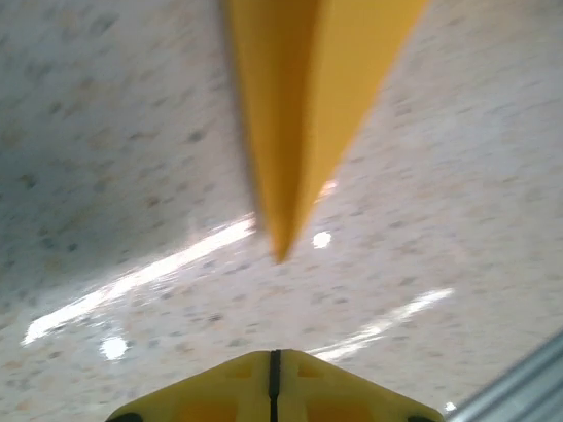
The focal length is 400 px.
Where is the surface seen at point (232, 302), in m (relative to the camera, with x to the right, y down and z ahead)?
(-0.017, 0.032, 0.139)

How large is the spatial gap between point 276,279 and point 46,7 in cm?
10.4

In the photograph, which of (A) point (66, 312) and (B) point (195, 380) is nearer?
(B) point (195, 380)

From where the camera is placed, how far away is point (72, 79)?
3.97 inches

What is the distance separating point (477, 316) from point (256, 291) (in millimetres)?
127

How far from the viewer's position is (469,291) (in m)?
0.196

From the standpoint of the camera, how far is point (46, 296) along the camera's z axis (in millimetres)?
112

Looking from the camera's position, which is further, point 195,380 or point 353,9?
point 353,9

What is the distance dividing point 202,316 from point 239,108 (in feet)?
0.230

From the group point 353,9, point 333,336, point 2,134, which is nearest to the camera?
point 2,134

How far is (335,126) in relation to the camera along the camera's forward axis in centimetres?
13.2

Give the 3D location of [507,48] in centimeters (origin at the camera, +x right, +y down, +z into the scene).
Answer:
(9.0, -6.4, 16.3)

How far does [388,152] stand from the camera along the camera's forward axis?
0.151 metres

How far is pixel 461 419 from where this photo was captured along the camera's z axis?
226 millimetres

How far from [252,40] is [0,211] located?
0.082m

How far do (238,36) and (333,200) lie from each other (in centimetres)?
6.4

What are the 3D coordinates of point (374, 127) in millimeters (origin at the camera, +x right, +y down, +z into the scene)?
(33, -30, 145)

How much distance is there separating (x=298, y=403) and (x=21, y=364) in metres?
0.094

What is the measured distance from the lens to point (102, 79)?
4.09 inches

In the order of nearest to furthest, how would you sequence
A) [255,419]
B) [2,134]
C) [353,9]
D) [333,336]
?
[255,419]
[2,134]
[353,9]
[333,336]

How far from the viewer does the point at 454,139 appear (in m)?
0.164

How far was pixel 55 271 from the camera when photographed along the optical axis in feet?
0.365

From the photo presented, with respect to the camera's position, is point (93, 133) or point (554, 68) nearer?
point (93, 133)
